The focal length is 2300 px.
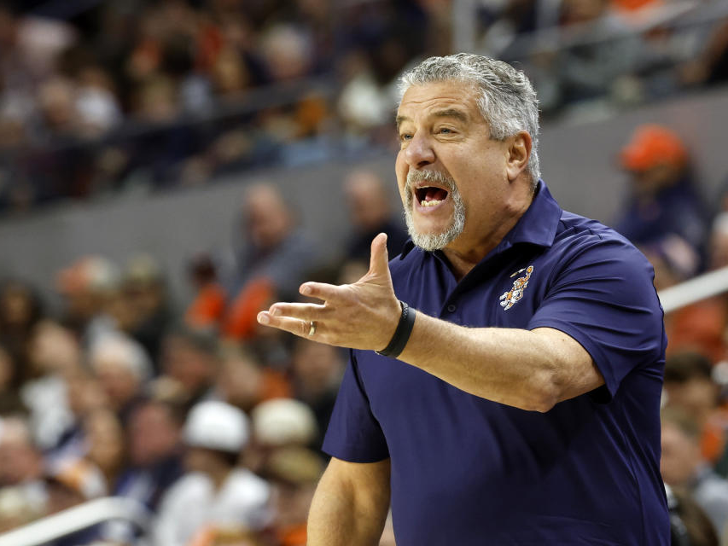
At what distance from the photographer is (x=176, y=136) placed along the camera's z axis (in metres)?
18.0

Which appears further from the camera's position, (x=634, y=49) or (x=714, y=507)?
(x=634, y=49)

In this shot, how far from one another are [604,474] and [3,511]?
28.3 feet

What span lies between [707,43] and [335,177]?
4.17 metres

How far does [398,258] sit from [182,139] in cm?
1284

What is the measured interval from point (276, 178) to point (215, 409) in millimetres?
4925

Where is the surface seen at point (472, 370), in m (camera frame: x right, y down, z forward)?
(0.19, 0.17, 3.95)

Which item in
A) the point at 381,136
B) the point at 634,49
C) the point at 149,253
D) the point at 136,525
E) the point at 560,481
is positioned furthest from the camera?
the point at 149,253

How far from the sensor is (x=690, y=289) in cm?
965

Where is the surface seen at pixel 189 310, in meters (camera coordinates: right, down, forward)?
(-1.29, 0.28, 17.03)

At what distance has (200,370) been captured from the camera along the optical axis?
1420 centimetres

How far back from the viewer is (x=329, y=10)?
16391 mm

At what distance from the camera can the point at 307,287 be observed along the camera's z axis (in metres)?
3.67

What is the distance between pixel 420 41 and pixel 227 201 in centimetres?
304

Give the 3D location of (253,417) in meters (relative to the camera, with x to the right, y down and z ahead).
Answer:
(-0.60, 0.79, 12.64)

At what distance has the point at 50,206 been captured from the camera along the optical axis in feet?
64.2

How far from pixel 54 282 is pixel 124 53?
90.8 inches

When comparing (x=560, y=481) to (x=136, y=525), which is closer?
(x=560, y=481)

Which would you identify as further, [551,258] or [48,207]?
[48,207]

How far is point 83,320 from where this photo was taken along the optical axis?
57.7ft

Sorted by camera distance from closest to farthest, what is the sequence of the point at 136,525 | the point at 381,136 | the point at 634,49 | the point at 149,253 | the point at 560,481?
the point at 560,481
the point at 136,525
the point at 634,49
the point at 381,136
the point at 149,253

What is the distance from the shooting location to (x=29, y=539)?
1074 centimetres

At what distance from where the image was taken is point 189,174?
18.2 m
